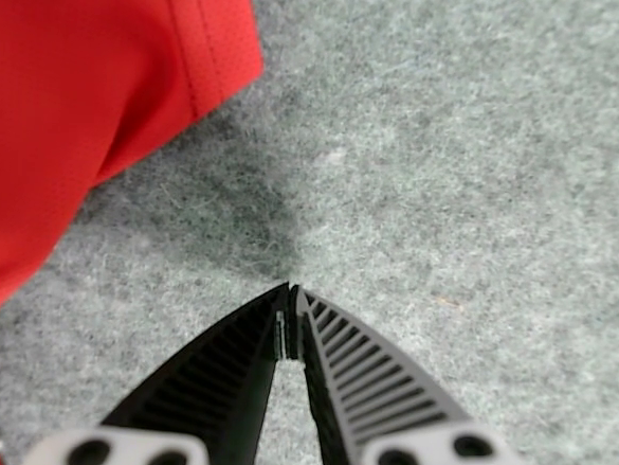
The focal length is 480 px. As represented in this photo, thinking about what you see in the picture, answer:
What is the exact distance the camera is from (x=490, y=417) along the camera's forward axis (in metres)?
0.140

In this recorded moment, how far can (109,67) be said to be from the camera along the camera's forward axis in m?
0.103

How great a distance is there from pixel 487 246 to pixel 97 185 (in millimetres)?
96

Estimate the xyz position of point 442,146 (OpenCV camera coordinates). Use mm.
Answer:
(31, -20, 111)

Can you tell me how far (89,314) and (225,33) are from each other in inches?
3.09

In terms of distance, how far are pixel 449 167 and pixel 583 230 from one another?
0.038m

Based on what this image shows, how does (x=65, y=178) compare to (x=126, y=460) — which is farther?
(x=65, y=178)

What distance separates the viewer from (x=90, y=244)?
119mm

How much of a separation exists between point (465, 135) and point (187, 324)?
0.084m

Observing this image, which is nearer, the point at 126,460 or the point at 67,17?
the point at 126,460

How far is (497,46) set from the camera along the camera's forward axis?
4.08 inches

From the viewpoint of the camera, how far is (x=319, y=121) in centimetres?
10.9

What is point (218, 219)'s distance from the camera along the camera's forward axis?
0.117 metres

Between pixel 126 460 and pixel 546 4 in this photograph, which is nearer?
pixel 126 460

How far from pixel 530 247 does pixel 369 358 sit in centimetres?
5.4

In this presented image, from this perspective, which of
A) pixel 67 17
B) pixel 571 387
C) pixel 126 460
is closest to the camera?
pixel 126 460

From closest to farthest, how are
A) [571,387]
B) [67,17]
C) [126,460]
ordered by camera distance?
[126,460]
[67,17]
[571,387]

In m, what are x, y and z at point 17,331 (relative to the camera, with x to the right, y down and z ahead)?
(-0.077, 0.026, 0.127)

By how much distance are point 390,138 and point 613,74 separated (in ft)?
0.164

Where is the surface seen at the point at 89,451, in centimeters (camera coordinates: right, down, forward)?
(-3.3, 3.3, 7.3)

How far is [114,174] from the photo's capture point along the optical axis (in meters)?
0.112

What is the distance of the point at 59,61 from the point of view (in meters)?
0.102

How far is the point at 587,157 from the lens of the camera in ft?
0.370
